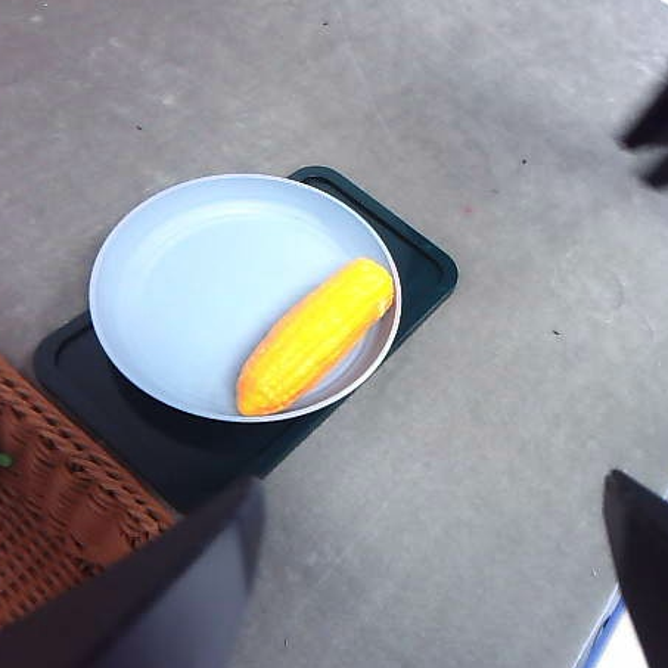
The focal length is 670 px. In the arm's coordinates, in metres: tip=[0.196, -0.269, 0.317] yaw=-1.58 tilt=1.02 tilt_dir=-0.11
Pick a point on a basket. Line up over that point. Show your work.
Basket: at (43, 522)
Going straight down, the gripper lands: below the image
Gap right in the image ≈ -0.175 m
Gap up in the image ≈ 0.089 m
Image right, in the arm's axes = (cos(yaw), sin(yaw)) = (cos(-1.58), sin(-1.58)) = (-0.009, -1.000)
Image up, in the arm's axes = (-sin(yaw), cos(yaw)) = (1.000, -0.009)
Move = gap right * image right + gap up * image up = -0.175 * (-0.009, -1.000) + 0.089 * (1.000, -0.009) = (0.091, 0.174) m
New position = tip + move = (0.196, -0.269) + (0.091, 0.174) = (0.287, -0.095) m
Distance to move = sqrt(0.091^2 + 0.174^2) = 0.196 m
Lined up already (within 0.02 m)? 0.196 >= 0.02, so no
